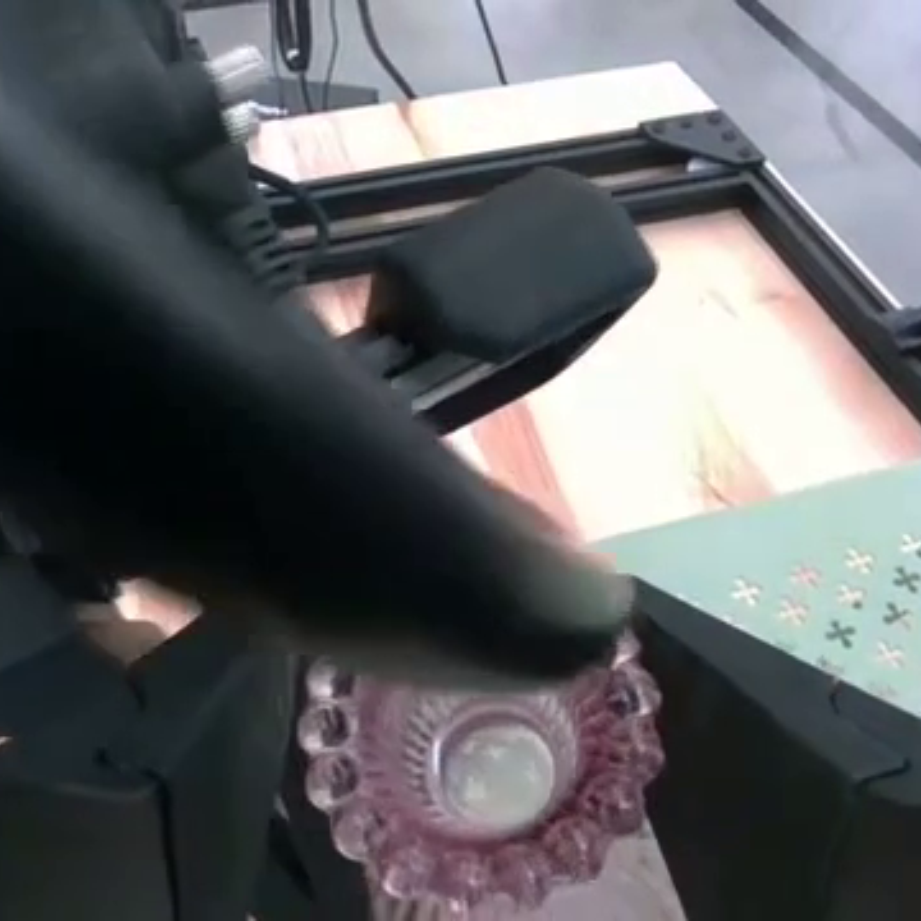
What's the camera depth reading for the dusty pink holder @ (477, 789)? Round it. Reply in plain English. The dusty pink holder lies at roughly 9 cm from the camera.
